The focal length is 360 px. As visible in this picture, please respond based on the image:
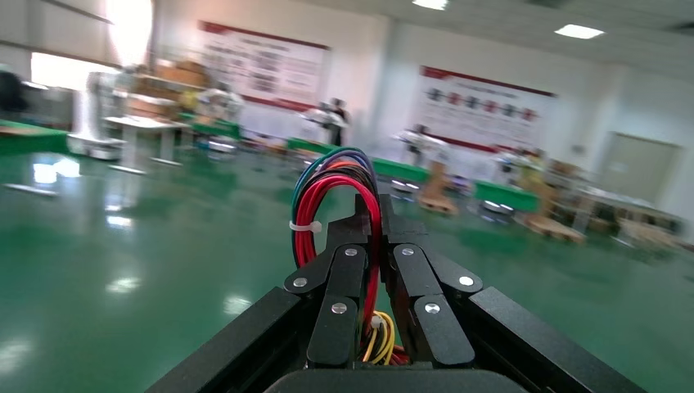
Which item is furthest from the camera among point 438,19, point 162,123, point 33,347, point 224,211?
point 438,19

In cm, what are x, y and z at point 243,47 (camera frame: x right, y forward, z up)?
(-218.7, 732.3, 314.4)

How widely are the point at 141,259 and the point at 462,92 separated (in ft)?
21.879

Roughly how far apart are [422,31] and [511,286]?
5505mm

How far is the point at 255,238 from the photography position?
3.372 m

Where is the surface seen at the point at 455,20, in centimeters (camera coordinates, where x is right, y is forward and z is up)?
(194.1, 650.7, 330.9)

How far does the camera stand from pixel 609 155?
7.100m

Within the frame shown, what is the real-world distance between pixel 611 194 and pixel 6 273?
8.566 meters

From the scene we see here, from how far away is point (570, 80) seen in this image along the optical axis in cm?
707.6

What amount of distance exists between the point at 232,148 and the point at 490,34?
5350mm

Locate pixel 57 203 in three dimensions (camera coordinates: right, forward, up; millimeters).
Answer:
(-2666, 3227, -27)

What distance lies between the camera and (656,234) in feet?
21.297

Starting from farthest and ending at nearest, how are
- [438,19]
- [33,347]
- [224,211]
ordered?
[438,19] > [224,211] > [33,347]

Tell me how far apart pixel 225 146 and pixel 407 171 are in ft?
11.225

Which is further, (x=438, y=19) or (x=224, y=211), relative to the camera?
(x=438, y=19)

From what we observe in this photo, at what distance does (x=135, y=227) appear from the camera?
3.107 meters

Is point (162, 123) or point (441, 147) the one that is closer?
point (162, 123)

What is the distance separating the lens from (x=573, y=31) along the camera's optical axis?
5.978 m

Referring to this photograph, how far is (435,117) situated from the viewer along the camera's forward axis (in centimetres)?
751.9

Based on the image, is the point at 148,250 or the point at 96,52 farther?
the point at 96,52

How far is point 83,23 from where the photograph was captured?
5755 mm

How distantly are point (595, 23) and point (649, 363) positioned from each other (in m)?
5.178

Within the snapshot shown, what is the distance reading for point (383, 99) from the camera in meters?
7.503
